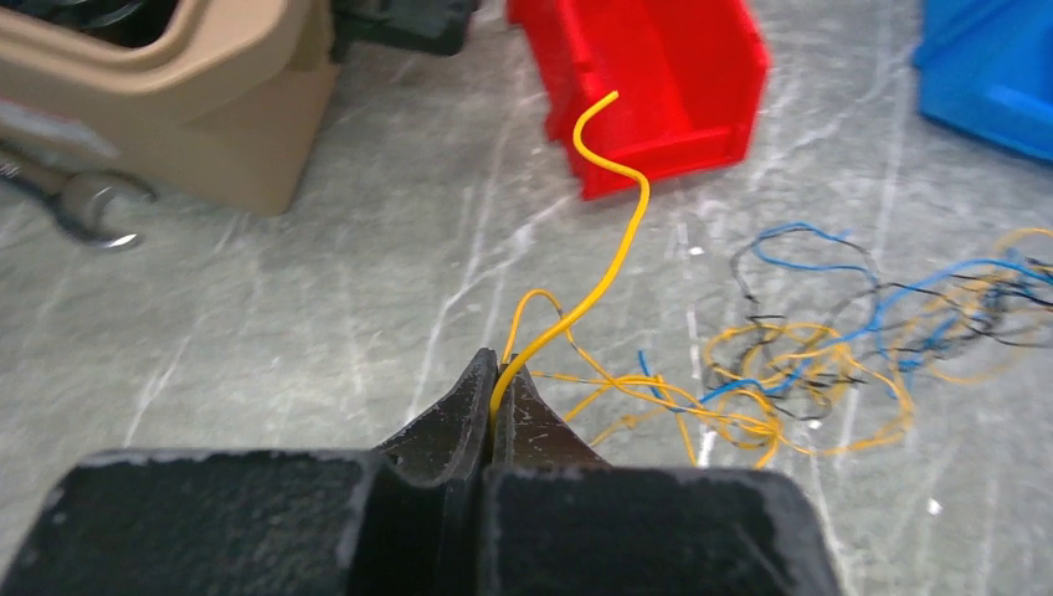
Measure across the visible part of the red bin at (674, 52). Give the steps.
Real size: about 12.8 cm
Edges: (551, 99), (764, 46)
Apparent size = sqrt((764 - 551)^2 + (99 - 46)^2) = 219 px
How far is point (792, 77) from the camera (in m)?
0.415
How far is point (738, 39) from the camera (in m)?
0.320
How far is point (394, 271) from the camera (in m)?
0.321
